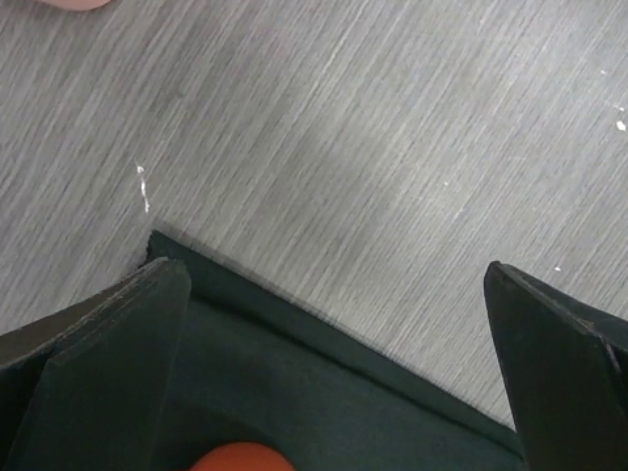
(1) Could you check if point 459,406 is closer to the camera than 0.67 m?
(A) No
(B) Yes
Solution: (B) Yes
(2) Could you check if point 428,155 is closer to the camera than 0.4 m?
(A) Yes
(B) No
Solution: (A) Yes
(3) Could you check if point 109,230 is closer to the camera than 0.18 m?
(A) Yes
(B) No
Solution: (B) No
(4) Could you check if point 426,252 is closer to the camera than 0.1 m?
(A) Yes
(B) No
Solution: (B) No
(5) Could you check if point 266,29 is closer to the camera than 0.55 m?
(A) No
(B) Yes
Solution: (B) Yes
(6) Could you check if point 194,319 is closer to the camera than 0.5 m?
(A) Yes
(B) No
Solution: (A) Yes
